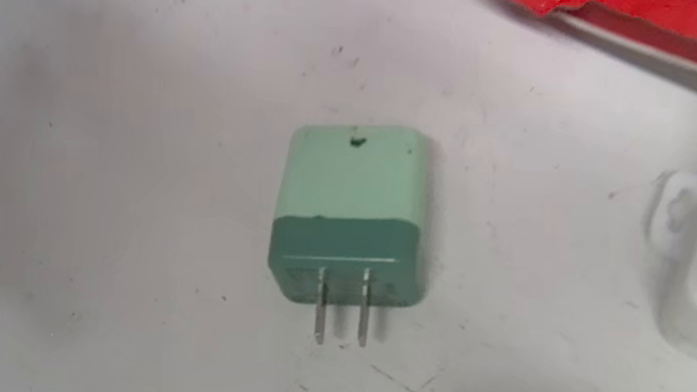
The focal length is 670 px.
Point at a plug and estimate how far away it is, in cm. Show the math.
Position in the image: (348, 222)
Opposite edges: (345, 305), (350, 127)
Span in the image = sqrt((350 - 345)**2 + (305 - 127)**2) = 178 px
Actual span ~ 4.8 cm
Depth = focal length * actual span / span in the image = 670 * 4.8 / 178 = 18.1 cm
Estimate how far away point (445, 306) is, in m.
0.197
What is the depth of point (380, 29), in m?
0.244
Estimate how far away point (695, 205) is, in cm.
19.4
